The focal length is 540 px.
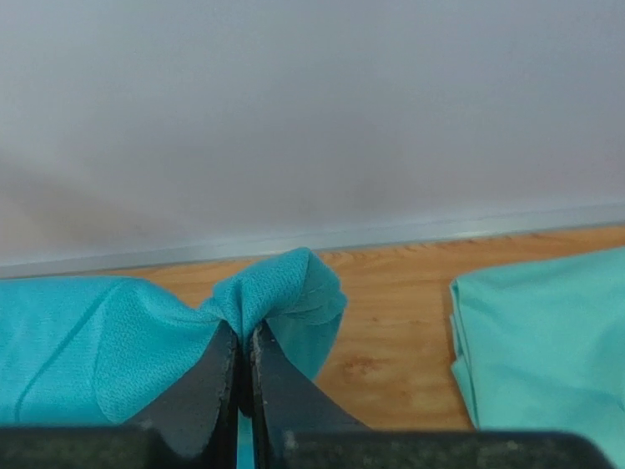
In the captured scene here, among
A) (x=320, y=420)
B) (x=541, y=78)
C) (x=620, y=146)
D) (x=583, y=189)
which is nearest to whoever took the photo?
(x=320, y=420)

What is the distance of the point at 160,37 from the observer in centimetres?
45.0

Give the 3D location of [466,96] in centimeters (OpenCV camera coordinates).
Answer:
(13.6, -12.4, 50.8)

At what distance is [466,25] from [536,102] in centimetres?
11.6

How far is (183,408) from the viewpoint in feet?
0.262

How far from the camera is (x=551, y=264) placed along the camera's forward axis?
0.533 meters

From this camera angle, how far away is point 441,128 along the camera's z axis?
1.782 feet

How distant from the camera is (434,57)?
0.471 metres

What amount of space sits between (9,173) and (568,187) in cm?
63.6

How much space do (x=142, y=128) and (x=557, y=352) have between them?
1.476 feet

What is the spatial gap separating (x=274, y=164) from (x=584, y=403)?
1.202 feet

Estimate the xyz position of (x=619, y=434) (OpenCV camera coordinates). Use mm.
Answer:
(244, 161, 453)

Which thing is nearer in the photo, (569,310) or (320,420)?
(320,420)

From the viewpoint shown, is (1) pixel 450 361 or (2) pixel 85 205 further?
(2) pixel 85 205

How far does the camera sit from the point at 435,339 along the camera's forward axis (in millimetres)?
604

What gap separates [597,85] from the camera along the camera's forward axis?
498mm

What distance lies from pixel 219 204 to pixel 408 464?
24.97 inches

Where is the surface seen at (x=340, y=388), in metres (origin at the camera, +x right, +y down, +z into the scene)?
(0.029, 0.170, 0.595)

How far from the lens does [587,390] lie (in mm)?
482

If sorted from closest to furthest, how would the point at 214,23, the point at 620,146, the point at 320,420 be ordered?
the point at 320,420, the point at 214,23, the point at 620,146

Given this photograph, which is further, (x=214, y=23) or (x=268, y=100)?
(x=268, y=100)

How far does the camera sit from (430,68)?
0.481 meters

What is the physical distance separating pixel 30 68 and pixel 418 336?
481mm
